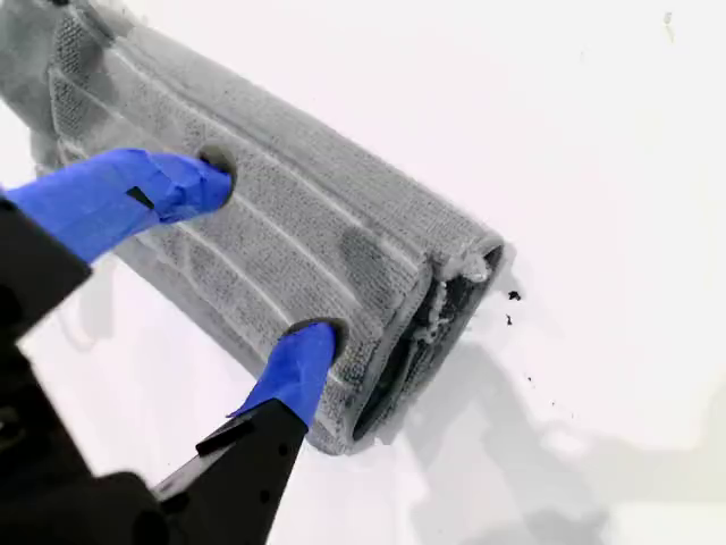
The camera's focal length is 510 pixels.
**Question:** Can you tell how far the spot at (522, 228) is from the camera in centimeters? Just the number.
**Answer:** 15.1

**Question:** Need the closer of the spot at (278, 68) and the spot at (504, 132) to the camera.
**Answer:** spot at (504, 132)

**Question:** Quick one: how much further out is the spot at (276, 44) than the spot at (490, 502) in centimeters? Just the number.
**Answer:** 2.7

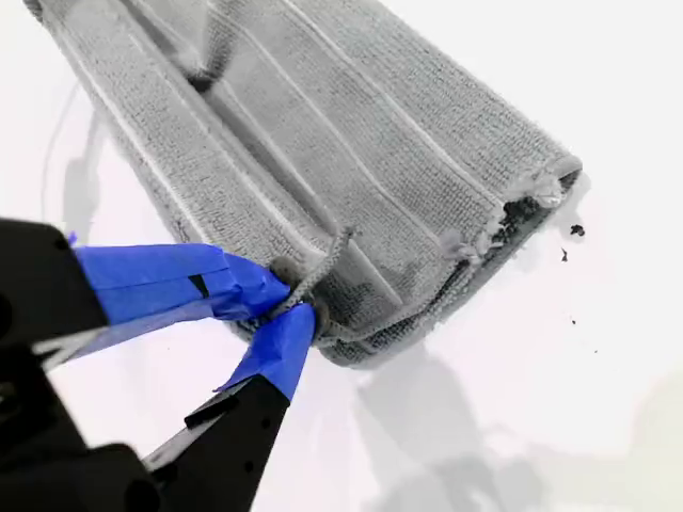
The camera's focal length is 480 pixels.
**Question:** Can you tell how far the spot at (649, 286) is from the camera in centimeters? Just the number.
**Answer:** 12.9

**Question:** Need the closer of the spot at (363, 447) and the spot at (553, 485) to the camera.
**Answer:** spot at (553, 485)

